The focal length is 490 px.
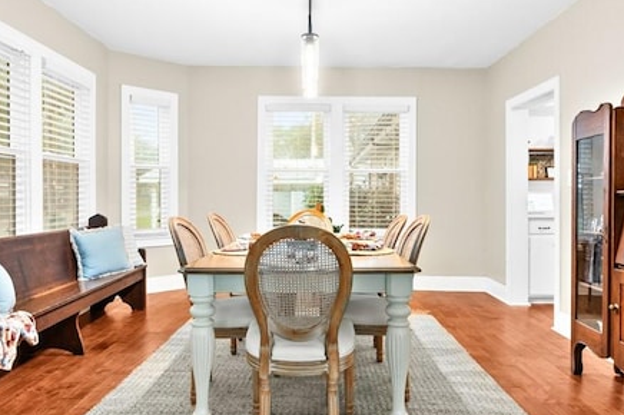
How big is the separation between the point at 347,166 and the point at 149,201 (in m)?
2.29

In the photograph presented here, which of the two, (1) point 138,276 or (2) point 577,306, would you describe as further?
(1) point 138,276

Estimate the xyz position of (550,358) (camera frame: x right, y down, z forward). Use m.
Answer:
(1.63, 1.03, 3.44)

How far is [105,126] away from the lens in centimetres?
517

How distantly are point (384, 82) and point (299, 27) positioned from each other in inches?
66.0

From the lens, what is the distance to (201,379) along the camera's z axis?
223 cm

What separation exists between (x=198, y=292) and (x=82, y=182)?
3.21 meters

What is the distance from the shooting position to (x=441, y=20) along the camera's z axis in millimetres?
4181

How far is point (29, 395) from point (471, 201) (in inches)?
186

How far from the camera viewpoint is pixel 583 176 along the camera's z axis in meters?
3.18

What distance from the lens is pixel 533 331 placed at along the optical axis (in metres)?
4.12

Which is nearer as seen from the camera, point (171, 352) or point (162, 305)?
point (171, 352)

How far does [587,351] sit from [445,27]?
9.38 feet

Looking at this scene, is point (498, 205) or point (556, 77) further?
point (498, 205)

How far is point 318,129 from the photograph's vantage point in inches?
228

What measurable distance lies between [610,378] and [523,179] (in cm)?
244

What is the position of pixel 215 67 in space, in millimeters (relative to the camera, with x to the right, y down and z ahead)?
(-1135, -1642, 5720)

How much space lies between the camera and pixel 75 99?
474 centimetres

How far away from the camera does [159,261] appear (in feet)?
18.2

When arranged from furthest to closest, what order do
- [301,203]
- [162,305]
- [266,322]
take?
[301,203] → [162,305] → [266,322]

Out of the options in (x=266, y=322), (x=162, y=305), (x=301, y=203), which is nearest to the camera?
(x=266, y=322)

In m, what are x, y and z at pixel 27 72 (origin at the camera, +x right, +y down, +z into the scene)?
(-2.24, -1.07, 3.83)

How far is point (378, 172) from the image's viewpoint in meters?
5.83
